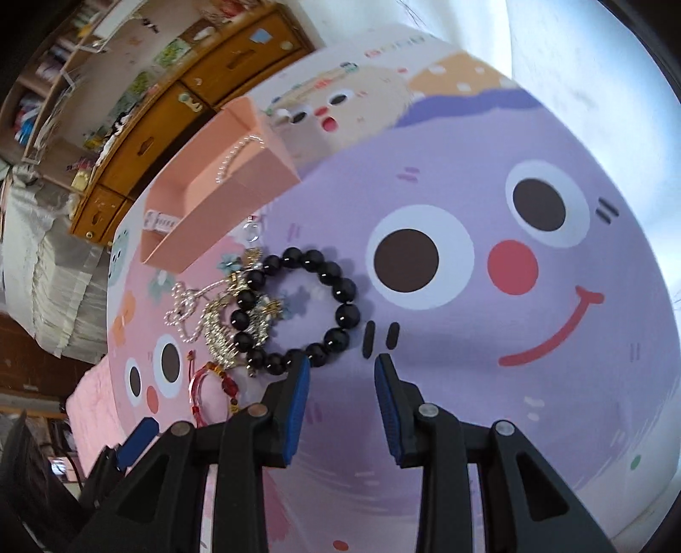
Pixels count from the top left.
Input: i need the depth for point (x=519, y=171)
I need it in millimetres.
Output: 133 mm
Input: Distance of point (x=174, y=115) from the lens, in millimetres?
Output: 530 mm
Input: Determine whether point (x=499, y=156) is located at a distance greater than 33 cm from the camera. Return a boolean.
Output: False
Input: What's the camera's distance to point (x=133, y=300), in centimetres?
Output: 28.3 cm
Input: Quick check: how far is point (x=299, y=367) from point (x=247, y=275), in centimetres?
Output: 9.6 cm
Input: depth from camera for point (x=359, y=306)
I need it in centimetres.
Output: 15.8 cm
